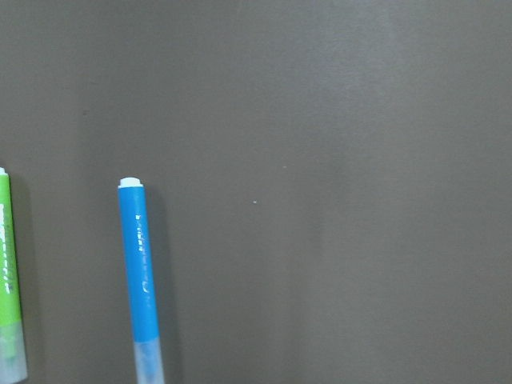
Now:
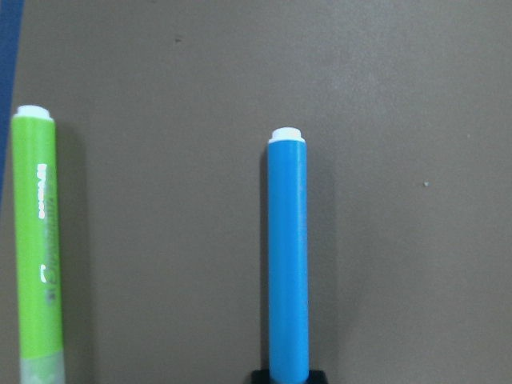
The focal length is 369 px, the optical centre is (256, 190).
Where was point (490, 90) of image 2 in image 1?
[301, 132]
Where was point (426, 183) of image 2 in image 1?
[255, 201]
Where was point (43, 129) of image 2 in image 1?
[1, 181]
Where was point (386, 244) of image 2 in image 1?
[229, 244]
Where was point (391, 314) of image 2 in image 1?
[233, 291]
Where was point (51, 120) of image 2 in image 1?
[6, 174]
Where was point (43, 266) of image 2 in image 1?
[4, 269]
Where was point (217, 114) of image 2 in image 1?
[112, 162]
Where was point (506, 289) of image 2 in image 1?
[313, 271]
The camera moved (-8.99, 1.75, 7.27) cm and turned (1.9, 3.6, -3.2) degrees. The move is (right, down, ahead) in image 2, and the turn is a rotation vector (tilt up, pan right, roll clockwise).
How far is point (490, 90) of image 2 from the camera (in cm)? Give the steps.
Match in image 1: (301, 132)
Lens distortion: small
Corrected for the turn = (301, 132) rotated by (-1.9, -3.6, 3.2) degrees = (280, 147)
Shift in x = 280 - 490 = -210 px
Pixels from centre = 280 - 256 = 24 px
Depth = (focal length * move right - pixels from centre * move ahead) / shift = (369 * (-8.99) - 24 * 7.27) / (-210) = (-3317.31 - 174.48) / (-210) = -3491.79 / (-210) = 16.6 cm
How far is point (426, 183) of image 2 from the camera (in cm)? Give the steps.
Match in image 1: (255, 201)
Lens distortion: small
Corrected for the turn = (255, 201) rotated by (-1.9, -3.6, 3.2) degrees = (231, 213)
Shift in x = 231 - 426 = -195 px
Pixels from centre = 231 - 256 = -25 px
Depth = (focal length * move right - pixels from centre * move ahead) / shift = (369 * (-8.99) - (-25) * 7.27) / (-195) = (-3317.31 - (-181.75)) / (-195) = -3135.56 / (-195) = 16.1 cm
